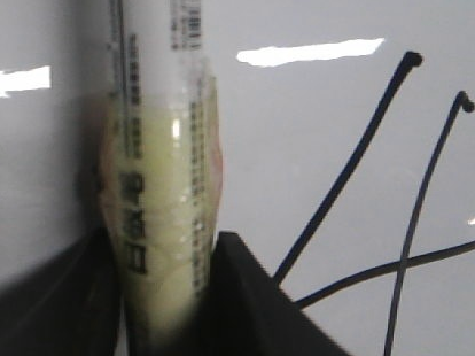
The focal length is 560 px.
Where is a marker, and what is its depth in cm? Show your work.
Location: (160, 153)
Edge pixels: (106, 135), (217, 135)
Size in the image = 217 − 106 = 111 px
Real size ≈ 2.0 cm
Distance = focal length × real size / size in the image = 560 × 2.0 / 111 = 10.1 cm
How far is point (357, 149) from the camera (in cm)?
13.9
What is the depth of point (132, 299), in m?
0.100
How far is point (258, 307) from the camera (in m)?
0.085
